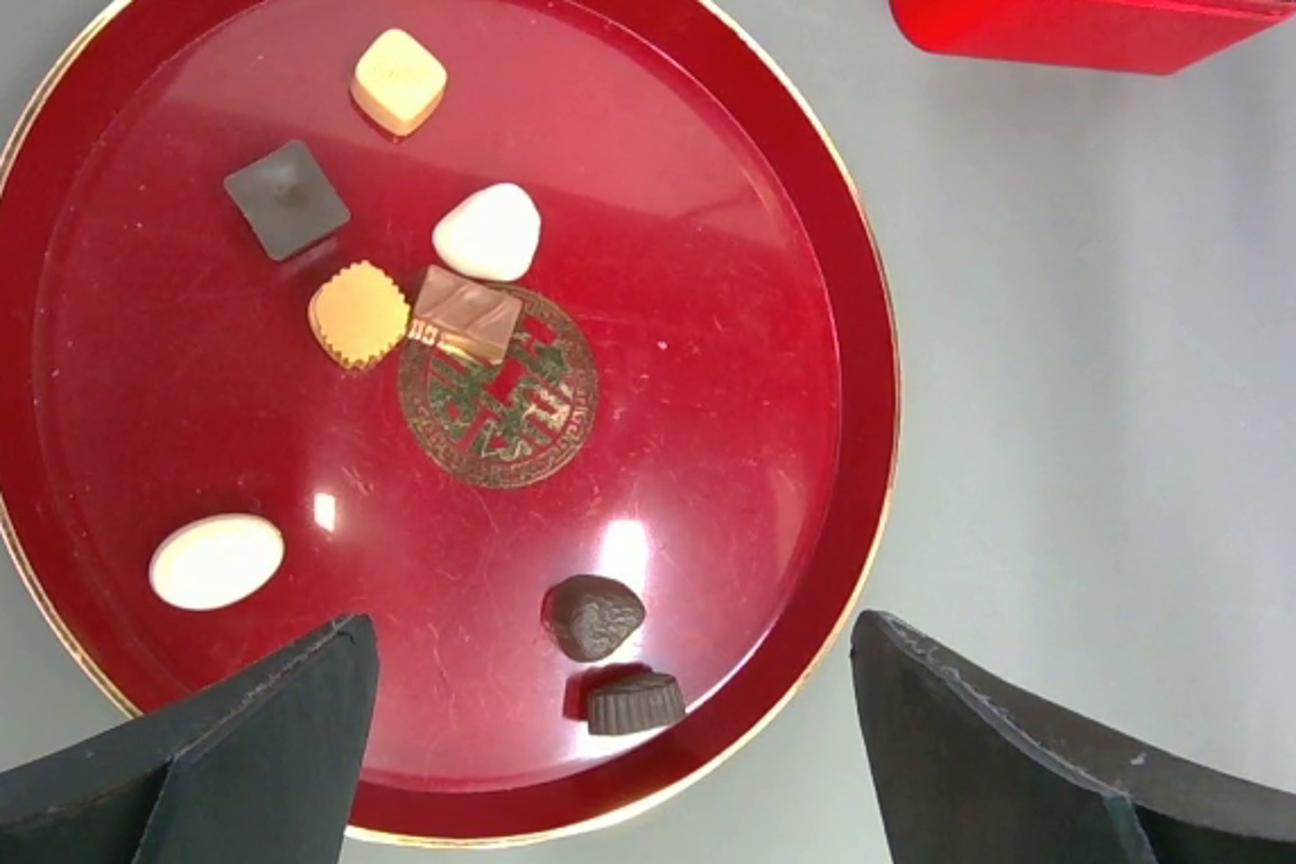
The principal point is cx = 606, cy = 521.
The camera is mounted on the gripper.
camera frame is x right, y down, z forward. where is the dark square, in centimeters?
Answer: (-9.5, -9.6, 26.0)
